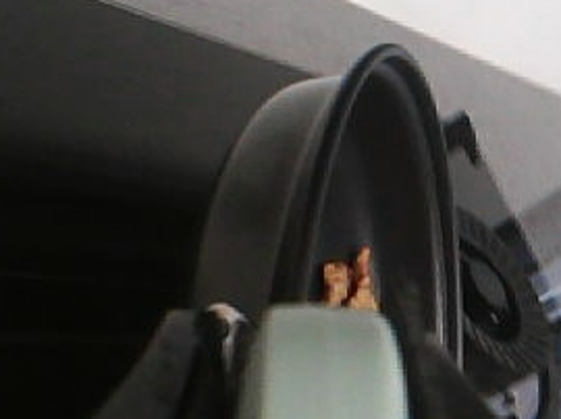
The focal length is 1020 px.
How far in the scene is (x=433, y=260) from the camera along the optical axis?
30.3 centimetres

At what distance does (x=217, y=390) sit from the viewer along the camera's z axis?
0.360ft

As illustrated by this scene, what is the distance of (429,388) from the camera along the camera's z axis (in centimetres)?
10.2

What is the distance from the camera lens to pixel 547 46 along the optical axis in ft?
2.949

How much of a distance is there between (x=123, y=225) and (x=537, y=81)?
612mm

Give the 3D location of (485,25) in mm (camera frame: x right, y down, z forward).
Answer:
(170, -153, 837)

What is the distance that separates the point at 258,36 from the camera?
0.627 meters

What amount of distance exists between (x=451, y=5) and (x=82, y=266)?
487 millimetres

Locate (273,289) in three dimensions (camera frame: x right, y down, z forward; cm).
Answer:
(-0.1, 1.3, 16.2)

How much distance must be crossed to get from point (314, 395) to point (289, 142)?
96 mm

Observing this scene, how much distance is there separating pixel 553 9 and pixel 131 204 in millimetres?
530

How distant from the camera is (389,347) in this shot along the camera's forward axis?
104 millimetres

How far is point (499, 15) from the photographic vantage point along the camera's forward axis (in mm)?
831

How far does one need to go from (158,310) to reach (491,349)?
203mm

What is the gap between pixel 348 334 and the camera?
104mm

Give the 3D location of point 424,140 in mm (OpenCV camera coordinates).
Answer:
(42, -20, 296)

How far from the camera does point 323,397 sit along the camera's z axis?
0.096m
